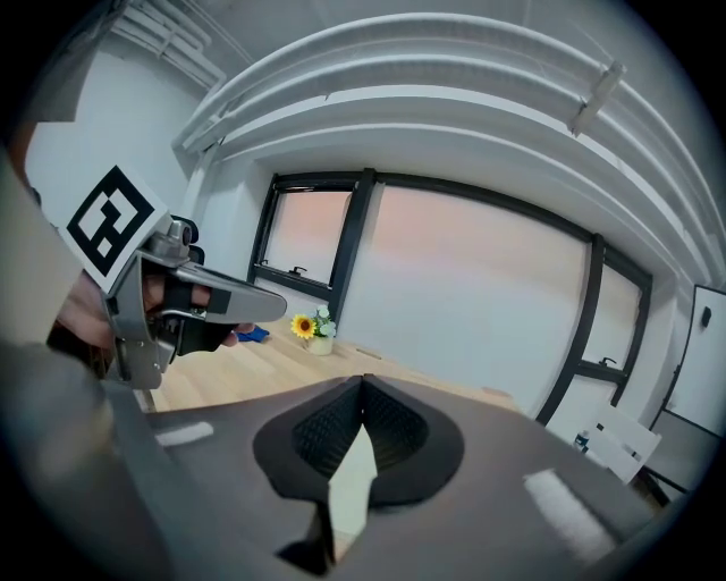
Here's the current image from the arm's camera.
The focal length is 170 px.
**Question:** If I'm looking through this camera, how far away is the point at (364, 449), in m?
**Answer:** The point at (364, 449) sits about 0.282 meters away.

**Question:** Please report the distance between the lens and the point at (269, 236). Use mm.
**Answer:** The camera is 1364 millimeters from the point at (269, 236).

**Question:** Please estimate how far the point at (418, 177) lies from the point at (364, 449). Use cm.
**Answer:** ~127.9 centimeters

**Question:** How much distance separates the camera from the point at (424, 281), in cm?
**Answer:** Maybe 100.4 centimeters.

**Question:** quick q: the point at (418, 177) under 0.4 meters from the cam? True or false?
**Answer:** False

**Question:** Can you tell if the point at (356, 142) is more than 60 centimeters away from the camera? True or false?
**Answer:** True

